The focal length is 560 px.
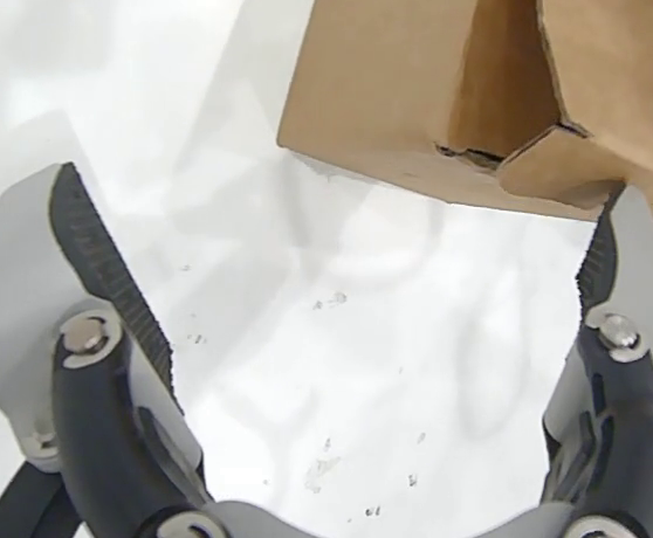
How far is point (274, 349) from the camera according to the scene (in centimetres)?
19.7

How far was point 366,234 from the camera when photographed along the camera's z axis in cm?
20.6

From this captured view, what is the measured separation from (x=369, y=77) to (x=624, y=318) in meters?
0.089

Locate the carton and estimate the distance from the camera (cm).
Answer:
[482, 26], 10.6 cm

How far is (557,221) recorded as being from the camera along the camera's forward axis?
261 millimetres

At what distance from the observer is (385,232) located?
21.1 centimetres

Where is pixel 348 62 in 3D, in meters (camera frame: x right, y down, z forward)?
(0.006, -0.057, 0.152)

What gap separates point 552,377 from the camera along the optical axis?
28.1 centimetres

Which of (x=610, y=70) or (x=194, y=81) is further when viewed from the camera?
(x=194, y=81)

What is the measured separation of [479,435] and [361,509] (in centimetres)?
6.5

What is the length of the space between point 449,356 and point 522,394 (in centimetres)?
5.7

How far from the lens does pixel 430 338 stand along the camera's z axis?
9.15 inches

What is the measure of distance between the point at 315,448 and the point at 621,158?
152 mm

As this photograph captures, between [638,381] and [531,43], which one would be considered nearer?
[638,381]

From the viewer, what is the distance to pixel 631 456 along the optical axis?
0.243ft

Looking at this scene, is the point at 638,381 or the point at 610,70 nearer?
the point at 638,381

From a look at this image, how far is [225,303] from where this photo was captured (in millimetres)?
184

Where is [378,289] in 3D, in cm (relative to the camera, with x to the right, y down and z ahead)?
(2.0, 0.8, 21.4)
